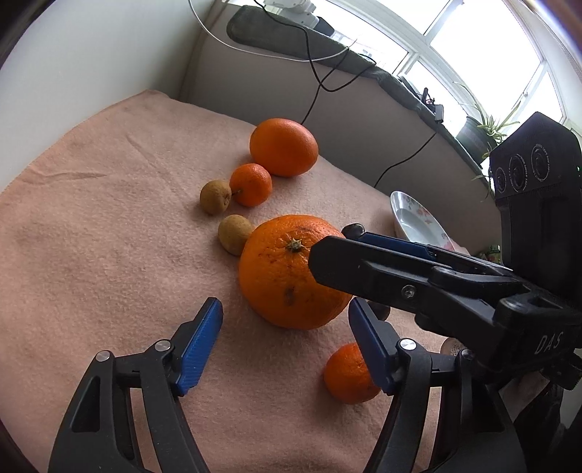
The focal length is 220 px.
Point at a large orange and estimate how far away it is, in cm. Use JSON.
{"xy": [279, 286], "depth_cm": 11.1}
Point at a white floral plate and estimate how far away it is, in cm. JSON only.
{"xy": [415, 224], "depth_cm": 32.9}
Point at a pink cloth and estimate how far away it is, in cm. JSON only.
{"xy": [112, 251], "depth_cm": 10.9}
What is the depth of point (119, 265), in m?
0.107
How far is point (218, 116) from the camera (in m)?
0.272
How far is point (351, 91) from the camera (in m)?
0.356
